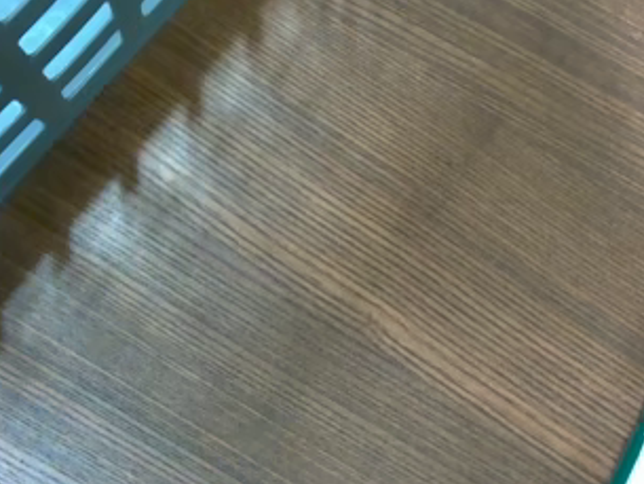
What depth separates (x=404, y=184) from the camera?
0.265 meters

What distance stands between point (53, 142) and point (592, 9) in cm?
22.4

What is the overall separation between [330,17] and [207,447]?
0.559ft

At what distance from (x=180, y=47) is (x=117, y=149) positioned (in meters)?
0.047

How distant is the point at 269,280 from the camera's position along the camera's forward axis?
25.8cm

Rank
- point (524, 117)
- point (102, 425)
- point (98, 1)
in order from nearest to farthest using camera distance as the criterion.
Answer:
point (98, 1) → point (102, 425) → point (524, 117)

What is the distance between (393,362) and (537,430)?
0.059 m

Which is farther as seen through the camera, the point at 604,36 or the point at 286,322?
the point at 604,36

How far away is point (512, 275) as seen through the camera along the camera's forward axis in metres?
0.263

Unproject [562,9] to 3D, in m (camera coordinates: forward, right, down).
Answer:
(0.278, 0.101, -0.097)

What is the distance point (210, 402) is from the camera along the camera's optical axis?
0.252 metres

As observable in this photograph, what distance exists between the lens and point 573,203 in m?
0.268

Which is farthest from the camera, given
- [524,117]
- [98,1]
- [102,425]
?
[524,117]

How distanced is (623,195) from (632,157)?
16 mm

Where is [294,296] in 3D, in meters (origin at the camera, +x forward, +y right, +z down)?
(0.258, -0.010, 0.020)

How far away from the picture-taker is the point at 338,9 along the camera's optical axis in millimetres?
273

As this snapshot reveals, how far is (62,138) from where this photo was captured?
0.262 meters

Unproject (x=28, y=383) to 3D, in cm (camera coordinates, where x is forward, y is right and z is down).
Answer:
(25.0, -10.4, 5.0)

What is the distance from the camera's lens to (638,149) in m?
0.272

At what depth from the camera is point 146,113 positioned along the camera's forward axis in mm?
264

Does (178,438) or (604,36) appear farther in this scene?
(604,36)

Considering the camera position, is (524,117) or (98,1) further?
(524,117)

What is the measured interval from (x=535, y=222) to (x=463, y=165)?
3.6cm
